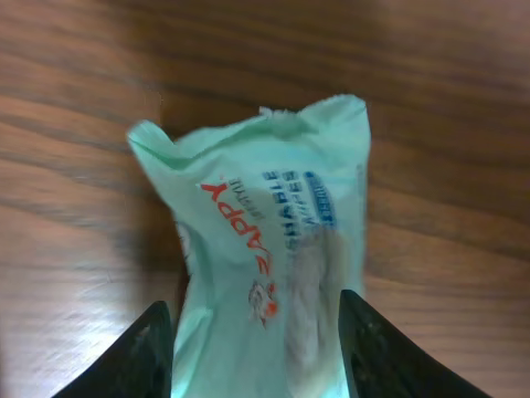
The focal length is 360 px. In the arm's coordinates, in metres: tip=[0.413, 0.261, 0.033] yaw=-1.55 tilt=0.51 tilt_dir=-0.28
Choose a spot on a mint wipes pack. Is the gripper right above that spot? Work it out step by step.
Mint wipes pack: at (260, 178)
Going straight down, the gripper lands at: (232, 304)
Gap right in the image ≈ 0.008 m
Gap up in the image ≈ 0.042 m
Image right, in the arm's axes = (cos(yaw), sin(yaw)) = (cos(-1.55), sin(-1.55)) = (0.021, -1.000)
Image up, in the arm's axes = (-sin(yaw), cos(yaw)) = (1.000, 0.021)
Move = gap right × image right + gap up × image up = 0.008 × (0.021, -1.000) + 0.042 × (1.000, 0.021) = (0.042, -0.007) m
New position = tip + move = (0.413, 0.261) + (0.042, -0.007) = (0.455, 0.254) m
Distance to move = √(0.042² + (-0.007)²) = 0.043 m
Lined up (within 0.02 m)? 0.043 ≥ 0.02, so no
